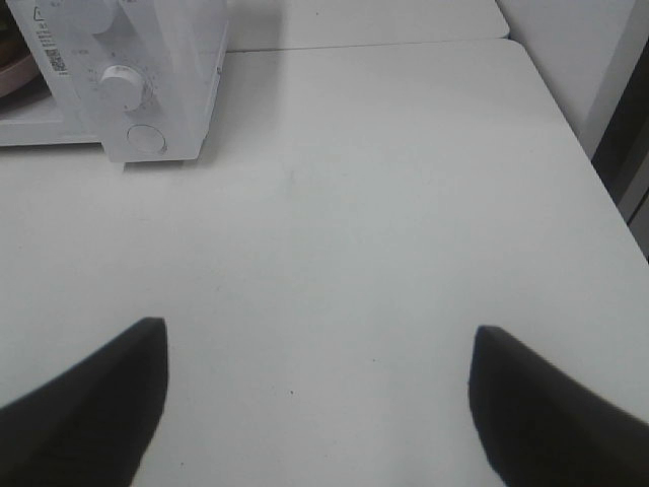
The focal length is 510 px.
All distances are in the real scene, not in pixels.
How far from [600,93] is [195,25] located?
42.3cm

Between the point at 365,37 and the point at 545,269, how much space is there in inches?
16.98

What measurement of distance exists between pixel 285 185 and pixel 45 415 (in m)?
0.44

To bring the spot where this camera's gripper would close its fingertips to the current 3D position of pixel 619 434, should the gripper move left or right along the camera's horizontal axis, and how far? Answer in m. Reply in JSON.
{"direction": "right", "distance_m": 0.044}

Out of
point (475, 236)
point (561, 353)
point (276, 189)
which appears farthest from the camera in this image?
point (276, 189)

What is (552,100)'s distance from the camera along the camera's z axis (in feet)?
1.92

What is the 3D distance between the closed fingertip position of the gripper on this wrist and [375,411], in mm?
250

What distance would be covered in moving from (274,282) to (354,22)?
468mm

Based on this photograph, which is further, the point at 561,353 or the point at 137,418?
the point at 561,353

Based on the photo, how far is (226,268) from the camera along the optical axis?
444mm

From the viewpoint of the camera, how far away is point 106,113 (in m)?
0.48

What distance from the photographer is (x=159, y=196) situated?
51.1cm

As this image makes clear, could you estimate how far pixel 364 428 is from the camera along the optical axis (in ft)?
1.12

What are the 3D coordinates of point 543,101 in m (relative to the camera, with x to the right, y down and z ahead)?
(0.249, -0.141, 0.585)

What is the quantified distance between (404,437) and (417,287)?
0.12m

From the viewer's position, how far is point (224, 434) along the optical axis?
34.5 centimetres

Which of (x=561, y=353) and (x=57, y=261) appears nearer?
(x=561, y=353)

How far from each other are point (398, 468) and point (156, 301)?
23.0cm

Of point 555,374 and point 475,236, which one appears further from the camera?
point 475,236

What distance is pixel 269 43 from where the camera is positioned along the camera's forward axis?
0.71 m

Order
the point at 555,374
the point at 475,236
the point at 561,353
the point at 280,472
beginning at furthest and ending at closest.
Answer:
the point at 475,236
the point at 561,353
the point at 280,472
the point at 555,374

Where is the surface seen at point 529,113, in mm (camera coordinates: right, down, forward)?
(229, -125, 572)

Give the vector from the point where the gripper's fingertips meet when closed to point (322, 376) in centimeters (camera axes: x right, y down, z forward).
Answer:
(-0.2, 7.9, 24.8)

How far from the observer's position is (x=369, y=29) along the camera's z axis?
28.42 inches

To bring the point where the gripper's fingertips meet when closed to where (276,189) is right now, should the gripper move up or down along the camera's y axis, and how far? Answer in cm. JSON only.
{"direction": "up", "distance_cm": 6.7}

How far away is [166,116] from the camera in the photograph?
1.596ft

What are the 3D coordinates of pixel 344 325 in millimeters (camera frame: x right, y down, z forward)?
(15, 78, 397)
